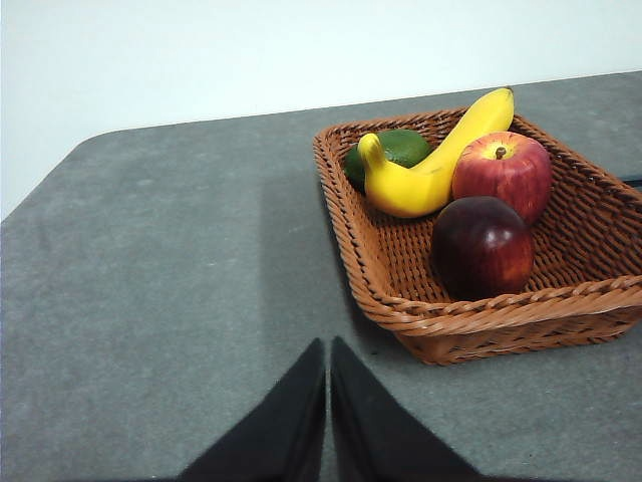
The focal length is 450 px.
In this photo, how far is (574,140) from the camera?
0.52 m

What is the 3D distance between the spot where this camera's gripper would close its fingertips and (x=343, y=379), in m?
0.03

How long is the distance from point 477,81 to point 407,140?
377mm

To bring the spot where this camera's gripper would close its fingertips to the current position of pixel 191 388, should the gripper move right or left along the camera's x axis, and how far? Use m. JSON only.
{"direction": "left", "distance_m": 0.081}

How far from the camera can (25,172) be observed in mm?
694

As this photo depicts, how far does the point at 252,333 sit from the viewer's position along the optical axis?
29.9cm

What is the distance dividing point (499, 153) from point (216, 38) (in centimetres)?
46.2

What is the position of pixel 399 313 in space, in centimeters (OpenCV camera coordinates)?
(3.4, 3.4, 21.5)

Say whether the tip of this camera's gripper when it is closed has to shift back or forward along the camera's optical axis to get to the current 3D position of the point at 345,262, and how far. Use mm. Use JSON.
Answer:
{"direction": "forward", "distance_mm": 131}

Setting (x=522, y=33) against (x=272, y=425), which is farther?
(x=522, y=33)

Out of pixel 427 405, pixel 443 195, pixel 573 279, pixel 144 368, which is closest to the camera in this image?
pixel 427 405

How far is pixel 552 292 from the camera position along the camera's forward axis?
21.6 centimetres

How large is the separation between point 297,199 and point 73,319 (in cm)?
22.0

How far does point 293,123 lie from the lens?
653 mm

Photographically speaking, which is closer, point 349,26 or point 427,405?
point 427,405

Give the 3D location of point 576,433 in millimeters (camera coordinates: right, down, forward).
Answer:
(121, 94, 224)

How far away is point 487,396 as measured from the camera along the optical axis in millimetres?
245

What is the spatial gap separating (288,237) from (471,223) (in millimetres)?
172

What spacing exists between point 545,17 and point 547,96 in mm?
122

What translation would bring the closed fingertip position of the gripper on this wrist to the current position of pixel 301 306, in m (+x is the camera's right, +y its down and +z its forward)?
(-0.020, 0.016, 0.194)

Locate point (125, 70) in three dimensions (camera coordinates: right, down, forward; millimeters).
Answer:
(-282, -238, 638)

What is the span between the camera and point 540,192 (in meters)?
0.32

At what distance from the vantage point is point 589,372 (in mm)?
253

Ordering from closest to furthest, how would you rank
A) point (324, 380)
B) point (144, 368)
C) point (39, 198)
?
point (324, 380) → point (144, 368) → point (39, 198)

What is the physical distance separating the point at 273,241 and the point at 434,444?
32.6 cm

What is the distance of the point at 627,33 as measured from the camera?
702 mm
